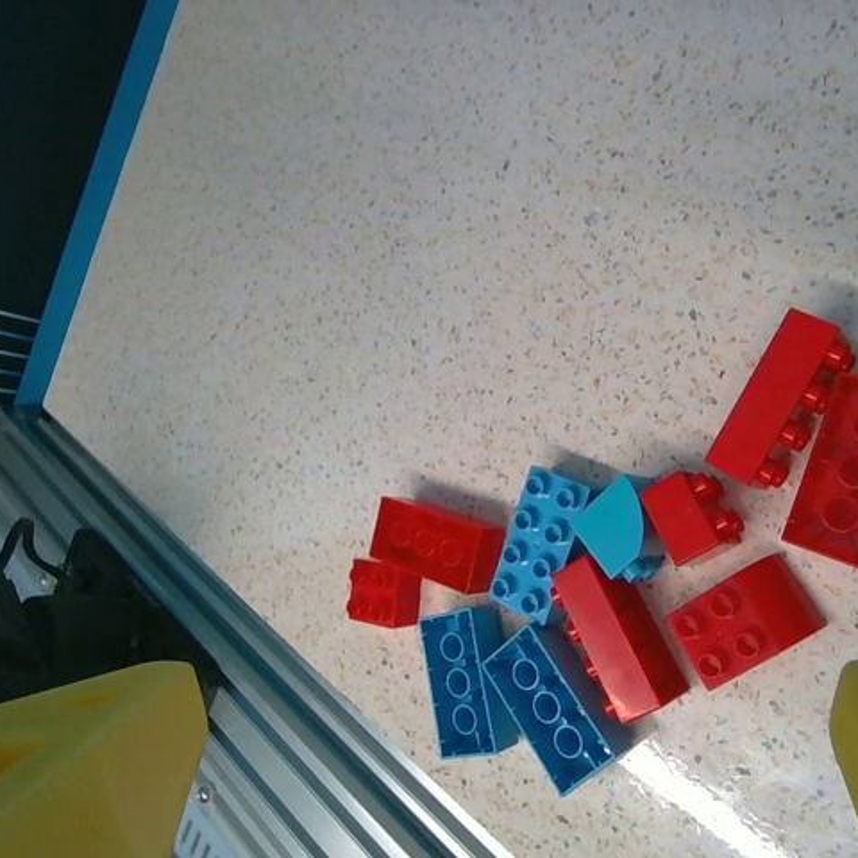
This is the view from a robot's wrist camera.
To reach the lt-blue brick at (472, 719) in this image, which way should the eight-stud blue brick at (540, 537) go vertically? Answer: down
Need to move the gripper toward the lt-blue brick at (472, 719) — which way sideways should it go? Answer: left
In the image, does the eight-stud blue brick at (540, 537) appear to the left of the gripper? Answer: nope
